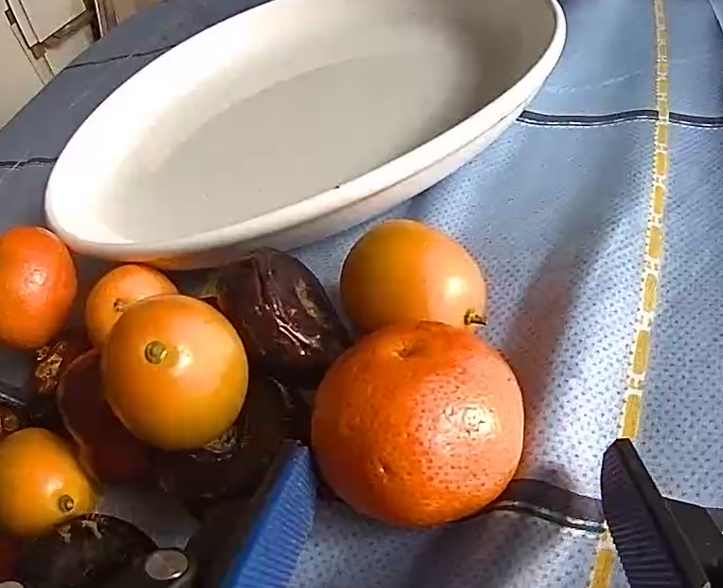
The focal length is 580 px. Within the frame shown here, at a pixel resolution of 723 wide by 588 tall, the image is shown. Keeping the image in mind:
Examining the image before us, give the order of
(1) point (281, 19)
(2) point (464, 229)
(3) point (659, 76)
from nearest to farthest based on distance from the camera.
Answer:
(2) point (464, 229), (3) point (659, 76), (1) point (281, 19)

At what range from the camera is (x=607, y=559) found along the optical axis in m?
0.110

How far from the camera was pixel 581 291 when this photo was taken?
15.9cm

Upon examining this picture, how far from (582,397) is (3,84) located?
1.528m

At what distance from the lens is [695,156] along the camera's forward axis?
18.4cm

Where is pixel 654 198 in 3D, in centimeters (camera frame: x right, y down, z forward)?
(9.7, -3.3, 17.6)

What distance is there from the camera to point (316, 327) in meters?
0.153

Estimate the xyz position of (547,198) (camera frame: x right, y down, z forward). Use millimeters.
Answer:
(63, -33, 193)

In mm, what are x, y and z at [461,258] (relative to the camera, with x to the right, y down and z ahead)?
(27, -10, 155)

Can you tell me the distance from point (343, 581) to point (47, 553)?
78 mm

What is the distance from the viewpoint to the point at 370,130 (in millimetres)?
249

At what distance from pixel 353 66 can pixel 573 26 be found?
122mm

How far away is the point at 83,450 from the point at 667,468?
15.4 cm

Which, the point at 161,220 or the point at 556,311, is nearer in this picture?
the point at 556,311

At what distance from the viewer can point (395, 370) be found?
0.118m

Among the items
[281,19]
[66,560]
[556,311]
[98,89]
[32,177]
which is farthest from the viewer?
[98,89]

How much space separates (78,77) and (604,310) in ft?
1.897

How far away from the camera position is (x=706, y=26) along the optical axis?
0.822ft

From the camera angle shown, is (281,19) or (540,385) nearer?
(540,385)

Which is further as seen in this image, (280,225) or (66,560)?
(280,225)

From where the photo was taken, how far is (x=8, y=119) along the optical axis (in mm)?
1226

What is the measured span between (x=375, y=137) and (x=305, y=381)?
12.9 cm

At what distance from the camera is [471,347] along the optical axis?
4.82 inches
